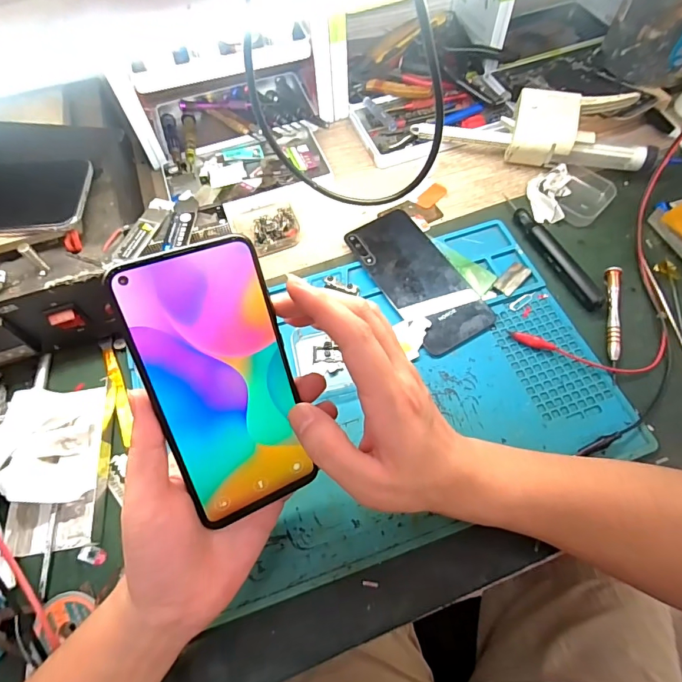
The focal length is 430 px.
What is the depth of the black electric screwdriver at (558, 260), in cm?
41.7
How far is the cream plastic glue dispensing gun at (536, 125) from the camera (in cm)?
46.1
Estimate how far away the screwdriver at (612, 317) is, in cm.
38.1
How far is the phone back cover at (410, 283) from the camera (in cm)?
41.0
